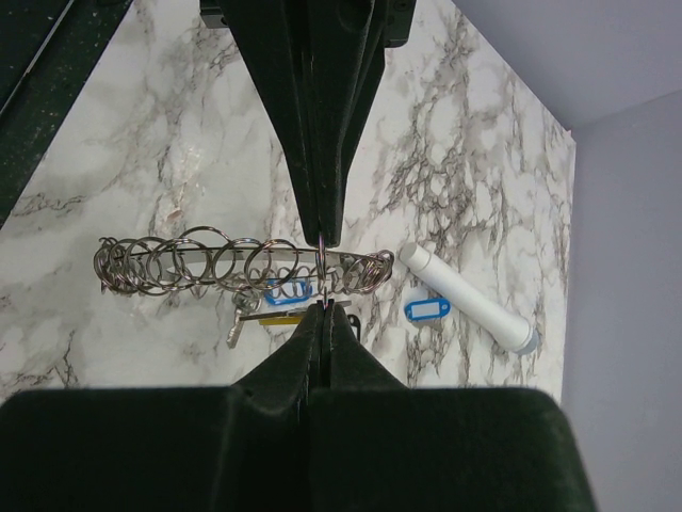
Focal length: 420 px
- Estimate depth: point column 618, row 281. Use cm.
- Approximately 65.3 centimeters
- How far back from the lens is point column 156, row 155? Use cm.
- Approximately 31.9 centimeters
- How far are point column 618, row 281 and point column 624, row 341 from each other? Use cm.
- Approximately 9.7 centimeters
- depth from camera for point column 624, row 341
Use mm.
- Approximately 615 millimeters
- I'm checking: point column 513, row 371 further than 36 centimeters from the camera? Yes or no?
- Yes
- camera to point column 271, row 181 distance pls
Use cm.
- Approximately 37.8 centimeters
